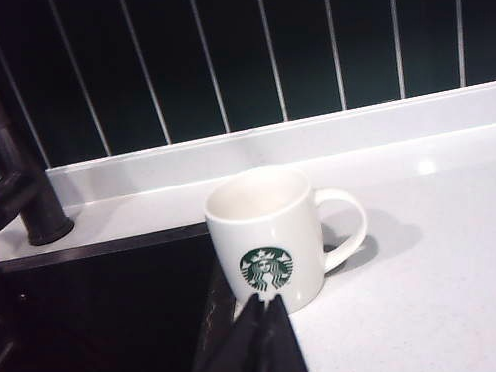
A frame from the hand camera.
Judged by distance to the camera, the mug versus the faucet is closer.
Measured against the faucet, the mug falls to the right in the image.
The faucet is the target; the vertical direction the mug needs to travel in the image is up.
